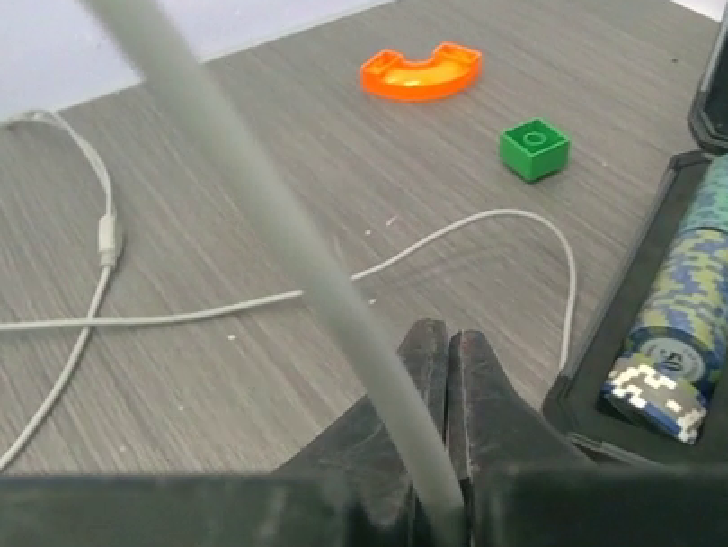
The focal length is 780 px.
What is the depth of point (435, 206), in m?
0.469
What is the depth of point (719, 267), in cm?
33.4
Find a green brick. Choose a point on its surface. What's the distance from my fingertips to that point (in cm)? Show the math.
Where the fingertips would meet: at (445, 347), depth ≈ 14.9 cm
Green brick: at (534, 148), depth ≈ 48.2 cm
Forward = object depth - fingertip depth = 48.2 - 14.9 = 33.3 cm
Right of the fingertips ≈ 4.8 cm
Down from the fingertips ≈ -8.2 cm
Total distance = √(forward² + right² + down²) = √(33.3² + 4.8² + (-8.2)²) = 34.6 cm
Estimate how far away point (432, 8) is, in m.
0.672
